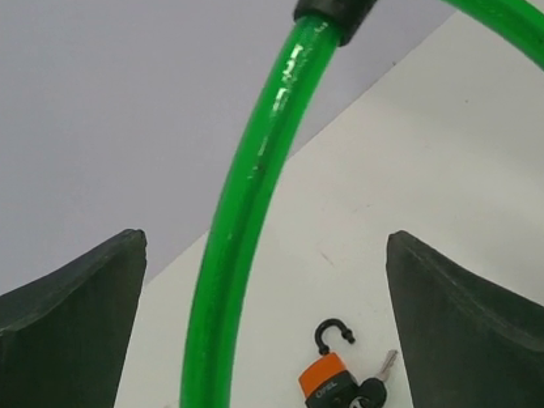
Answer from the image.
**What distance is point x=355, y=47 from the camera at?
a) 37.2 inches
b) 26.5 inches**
b

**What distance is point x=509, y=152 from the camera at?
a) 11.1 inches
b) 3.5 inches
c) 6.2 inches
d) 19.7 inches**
d

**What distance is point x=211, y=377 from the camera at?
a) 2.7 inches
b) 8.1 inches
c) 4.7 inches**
c

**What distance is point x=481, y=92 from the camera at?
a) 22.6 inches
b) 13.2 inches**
a

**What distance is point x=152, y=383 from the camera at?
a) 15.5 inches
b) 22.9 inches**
b

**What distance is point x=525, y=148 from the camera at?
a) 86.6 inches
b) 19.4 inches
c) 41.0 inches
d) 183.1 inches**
b

